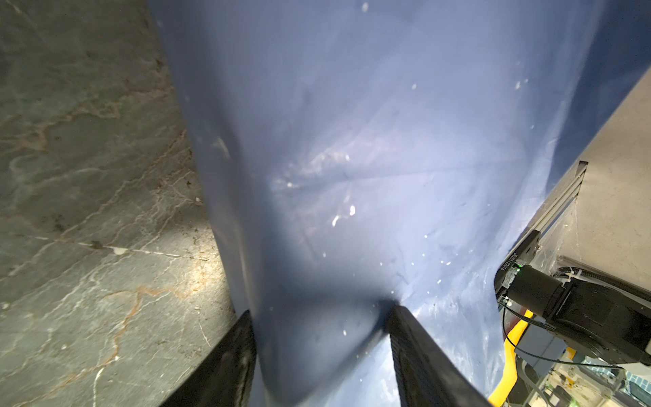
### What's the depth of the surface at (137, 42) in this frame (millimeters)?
82 millimeters

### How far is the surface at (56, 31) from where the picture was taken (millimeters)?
72 millimeters

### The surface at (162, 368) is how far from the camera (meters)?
0.125 meters

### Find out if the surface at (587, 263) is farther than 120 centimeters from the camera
nope

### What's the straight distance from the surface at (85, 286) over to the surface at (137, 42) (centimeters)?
9.5 centimeters

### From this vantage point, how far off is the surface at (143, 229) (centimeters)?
10.1 centimeters

